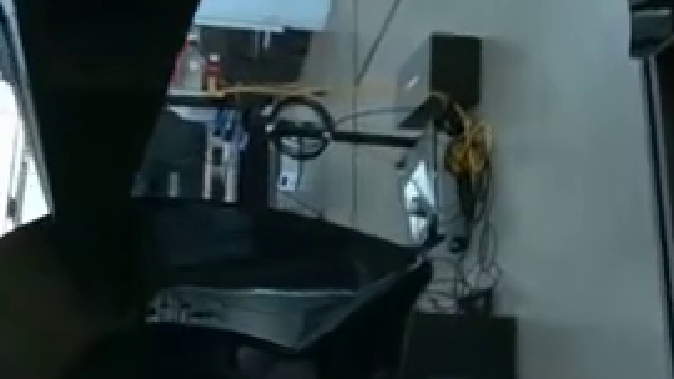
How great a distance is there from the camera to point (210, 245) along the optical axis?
0.586 ft

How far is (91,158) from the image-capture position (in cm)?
17.2

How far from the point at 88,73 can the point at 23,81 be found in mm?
13

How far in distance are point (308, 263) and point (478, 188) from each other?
10.806 feet

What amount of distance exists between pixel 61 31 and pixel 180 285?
5.8cm

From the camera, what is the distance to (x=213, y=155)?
3500mm

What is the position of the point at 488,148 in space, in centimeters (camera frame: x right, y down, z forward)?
(59.9, -15.7, 330.5)

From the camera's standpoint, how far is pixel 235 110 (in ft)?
11.169

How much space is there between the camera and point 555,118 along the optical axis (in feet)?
9.030

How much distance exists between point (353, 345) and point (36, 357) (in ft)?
0.209

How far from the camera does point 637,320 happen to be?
2.135 meters

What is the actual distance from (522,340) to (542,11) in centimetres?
115.8

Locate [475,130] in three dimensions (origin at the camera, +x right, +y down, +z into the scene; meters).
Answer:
(0.570, -0.236, 3.437)

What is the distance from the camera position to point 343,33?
5.724 m

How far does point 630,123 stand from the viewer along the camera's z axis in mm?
2295

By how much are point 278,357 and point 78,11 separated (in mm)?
82

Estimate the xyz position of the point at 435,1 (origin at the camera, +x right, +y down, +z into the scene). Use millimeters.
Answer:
(476, -915, 4108)

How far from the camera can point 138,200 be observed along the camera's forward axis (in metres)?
0.184

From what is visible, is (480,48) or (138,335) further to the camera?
(480,48)
